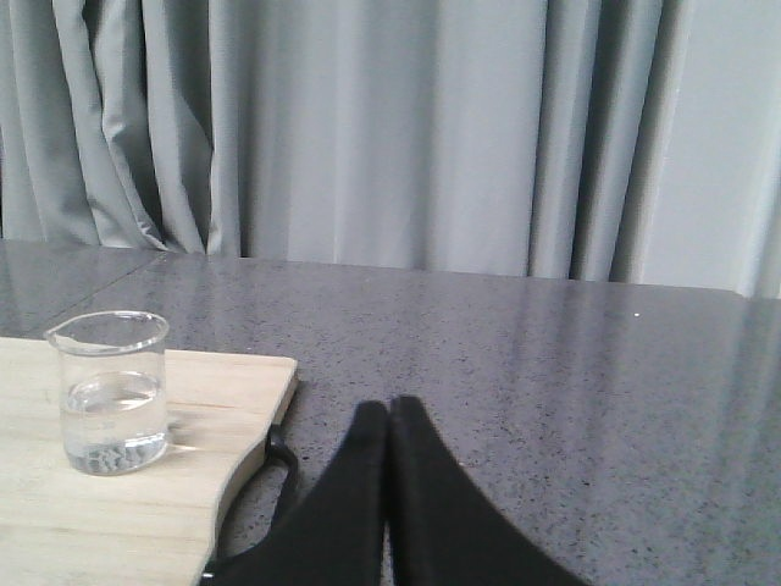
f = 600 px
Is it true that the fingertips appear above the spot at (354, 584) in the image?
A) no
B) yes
B) yes
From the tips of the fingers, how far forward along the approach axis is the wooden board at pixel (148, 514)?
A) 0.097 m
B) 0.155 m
A) 0.097 m
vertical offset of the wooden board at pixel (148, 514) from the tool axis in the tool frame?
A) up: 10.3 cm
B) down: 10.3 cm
B) down: 10.3 cm
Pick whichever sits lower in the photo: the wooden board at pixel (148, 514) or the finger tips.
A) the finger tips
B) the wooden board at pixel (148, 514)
B) the wooden board at pixel (148, 514)
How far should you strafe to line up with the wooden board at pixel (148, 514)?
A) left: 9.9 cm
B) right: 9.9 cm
A) left: 9.9 cm
